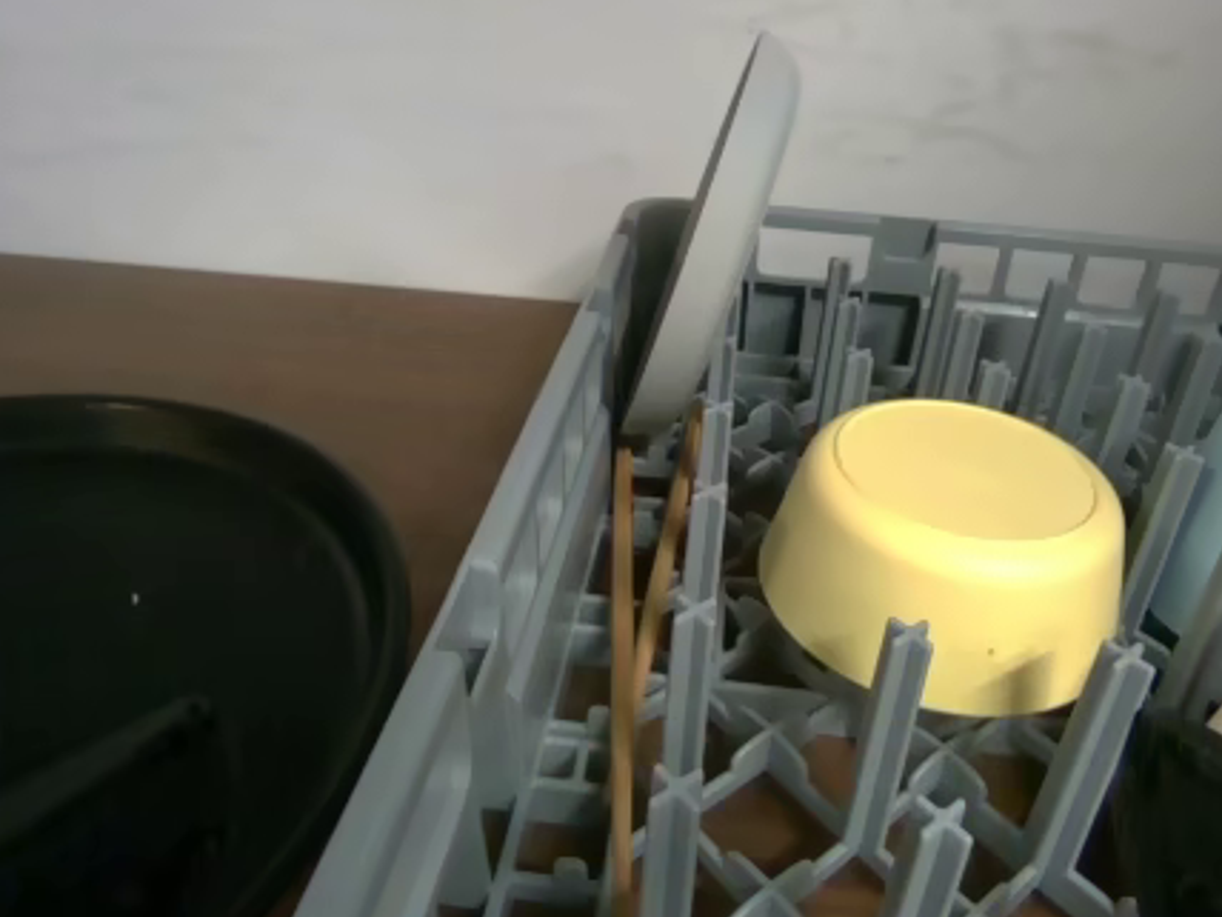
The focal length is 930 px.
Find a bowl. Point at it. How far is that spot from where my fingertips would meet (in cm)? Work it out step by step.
Where the fingertips would meet: pixel (669, 749), depth: about 9.5 cm
Bowl: pixel (952, 541), depth: about 25.8 cm
Ahead = object depth - fingertip depth = 25.8 - 9.5 = 16.3 cm
Right of the fingertips: about 7.8 cm
Down from the fingertips: about 0.2 cm
Total distance = sqrt(ahead^2 + right^2 + down^2) = sqrt(16.3^2 + 7.8^2 + 0.2^2) = 18.1 cm
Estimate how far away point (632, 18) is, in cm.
55.3
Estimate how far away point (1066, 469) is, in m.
0.295
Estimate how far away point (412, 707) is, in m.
0.191
